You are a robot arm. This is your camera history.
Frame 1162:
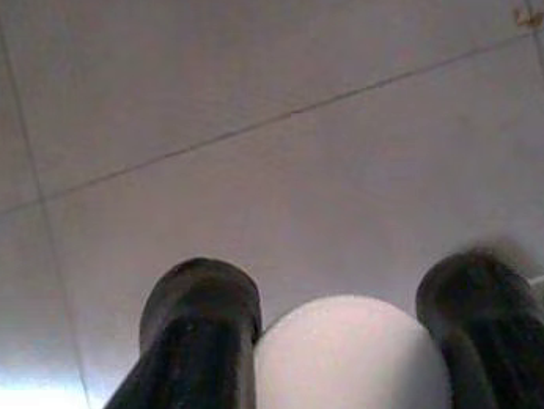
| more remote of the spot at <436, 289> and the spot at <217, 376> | spot at <436, 289> |
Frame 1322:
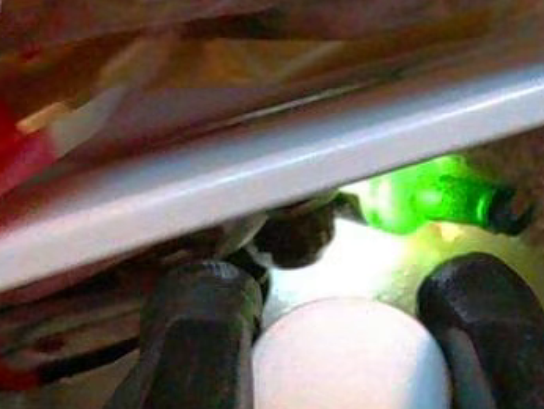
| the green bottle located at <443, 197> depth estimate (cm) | 40.8 |
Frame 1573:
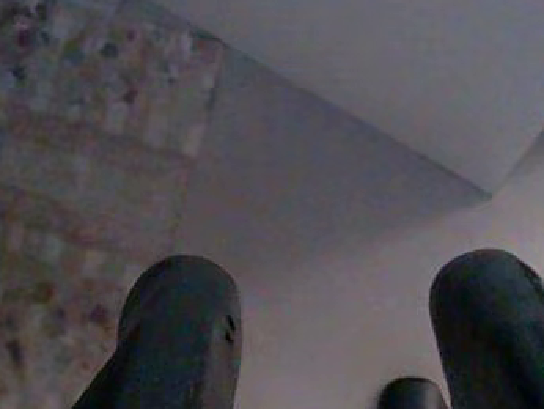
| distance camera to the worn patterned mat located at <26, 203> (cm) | 73.6 |
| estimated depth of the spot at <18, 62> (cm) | 77.1 |
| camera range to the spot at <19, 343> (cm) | 70.7 |
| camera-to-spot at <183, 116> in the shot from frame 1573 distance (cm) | 70.6 |
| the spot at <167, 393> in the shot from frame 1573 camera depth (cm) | 6.5 |
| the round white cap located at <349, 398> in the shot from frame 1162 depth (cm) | 7.8 |
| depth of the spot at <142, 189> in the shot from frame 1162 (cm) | 72.4 |
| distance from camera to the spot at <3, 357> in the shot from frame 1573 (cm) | 70.9 |
